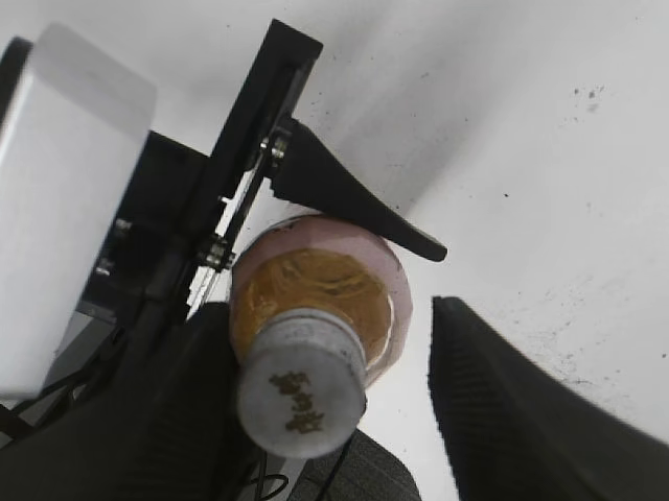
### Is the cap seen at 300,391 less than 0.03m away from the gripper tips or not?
yes

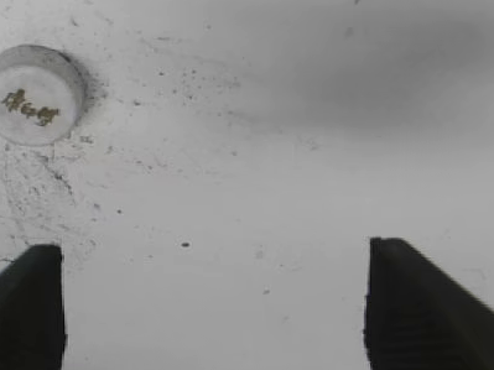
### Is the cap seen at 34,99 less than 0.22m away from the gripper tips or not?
yes

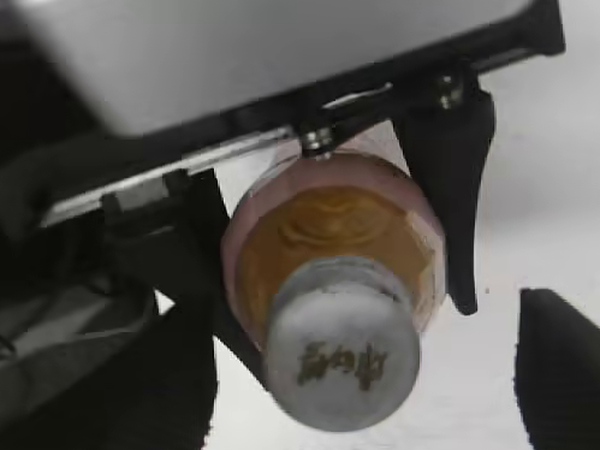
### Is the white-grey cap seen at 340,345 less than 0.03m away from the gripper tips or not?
yes

